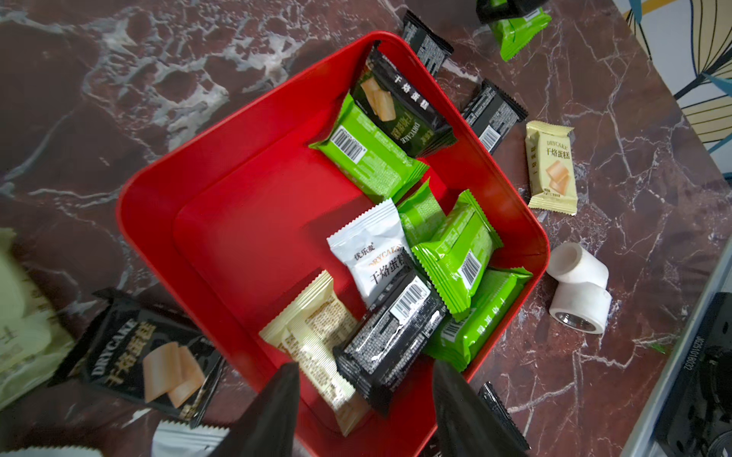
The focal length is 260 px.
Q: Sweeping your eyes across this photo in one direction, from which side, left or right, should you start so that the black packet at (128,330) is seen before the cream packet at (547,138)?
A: left
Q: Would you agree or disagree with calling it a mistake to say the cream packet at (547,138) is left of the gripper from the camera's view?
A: agree
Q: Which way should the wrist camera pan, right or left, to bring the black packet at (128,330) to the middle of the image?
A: left
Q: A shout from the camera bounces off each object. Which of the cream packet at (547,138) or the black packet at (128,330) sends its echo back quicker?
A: the black packet
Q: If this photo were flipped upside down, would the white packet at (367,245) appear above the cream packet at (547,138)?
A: yes
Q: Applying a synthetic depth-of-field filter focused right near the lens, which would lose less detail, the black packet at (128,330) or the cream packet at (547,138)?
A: the black packet
